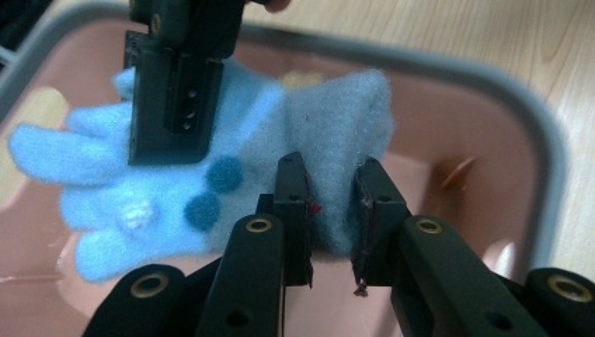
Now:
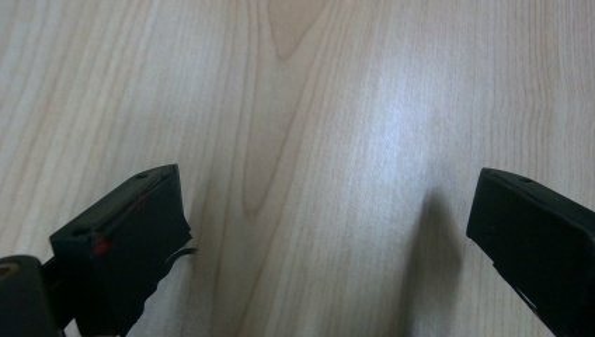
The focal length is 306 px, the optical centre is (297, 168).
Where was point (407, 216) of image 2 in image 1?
out of view
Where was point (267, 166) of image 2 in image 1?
[556, 38]
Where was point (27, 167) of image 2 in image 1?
[426, 36]
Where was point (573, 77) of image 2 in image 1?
out of view
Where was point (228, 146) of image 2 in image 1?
[532, 30]
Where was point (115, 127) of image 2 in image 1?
[468, 21]
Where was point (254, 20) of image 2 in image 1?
out of view
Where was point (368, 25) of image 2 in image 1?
out of view
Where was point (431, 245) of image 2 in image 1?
out of view
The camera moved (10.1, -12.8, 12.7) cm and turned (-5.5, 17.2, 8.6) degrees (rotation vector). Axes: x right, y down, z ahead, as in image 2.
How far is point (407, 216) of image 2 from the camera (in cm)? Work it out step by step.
Same point in image 1: out of view, so can't triangulate
Depth: about 10.3 cm
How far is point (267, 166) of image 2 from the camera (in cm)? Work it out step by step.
Same point in image 1: (556, 38)
Lens distortion: small
With the camera's turn undone = (556, 38) rotated by (5.5, -17.2, -8.6) degrees = (415, 0)
Disparity in y = 0 - 166 = -166 px
Pixels from centre = 0 - 168 = -168 px
Depth = (focal length * move down - pixels from centre * move ahead) / disparity = (306 * (-12.8) - (-168) * 12.7) / (-166) = (-3916.8 - (-2133.6)) / (-166) = -1783.2 / (-166) = 10.7 cm
